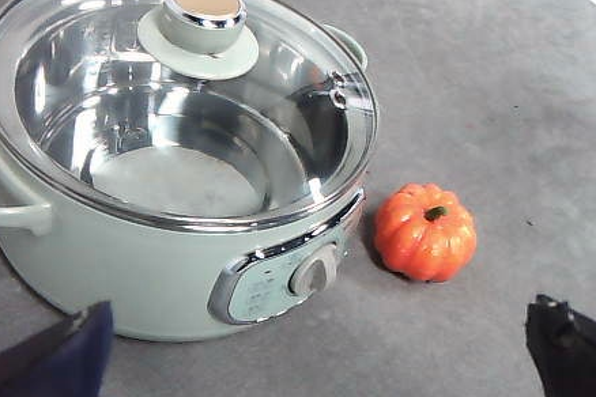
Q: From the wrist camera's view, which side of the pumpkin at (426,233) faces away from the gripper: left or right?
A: Right
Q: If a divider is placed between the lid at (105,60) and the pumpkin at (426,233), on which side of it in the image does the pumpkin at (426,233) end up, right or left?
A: Right
